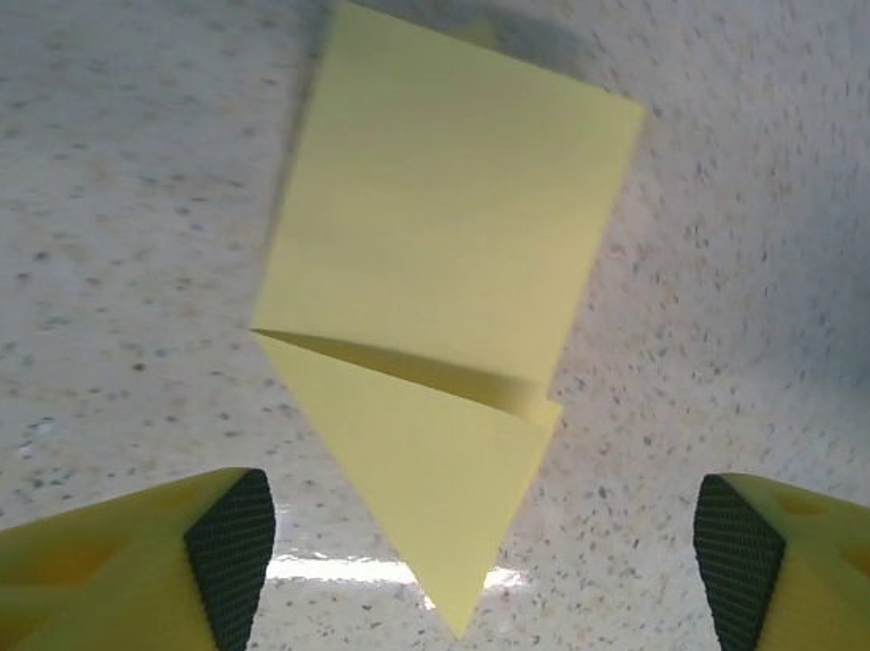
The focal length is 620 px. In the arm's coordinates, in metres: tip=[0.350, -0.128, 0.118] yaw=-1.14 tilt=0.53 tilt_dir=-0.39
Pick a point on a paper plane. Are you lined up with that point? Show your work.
Paper plane: at (446, 323)
Going straight down, the gripper lands at: (350, 347)
Gap right in the picture ≈ 0.028 m
Gap up in the picture ≈ 0.007 m
Picture right, in the arm's axes = (cos(yaw), sin(yaw)) = (cos(-1.14), sin(-1.14)) = (0.418, -0.909)
Picture up, in the arm's axes = (-sin(yaw), cos(yaw)) = (0.909, 0.418)
Move = gap right * picture right + gap up * picture up = 0.028 * (0.418, -0.909) + 0.007 * (0.909, 0.418) = (0.018, -0.023) m
New position = tip + move = (0.350, -0.128) + (0.018, -0.023) = (0.368, -0.151) m
Distance to move = sqrt(0.018^2 + (-0.023)^2) = 0.029 m
Lined up (within 0.02 m)? 0.029 >= 0.02, so no
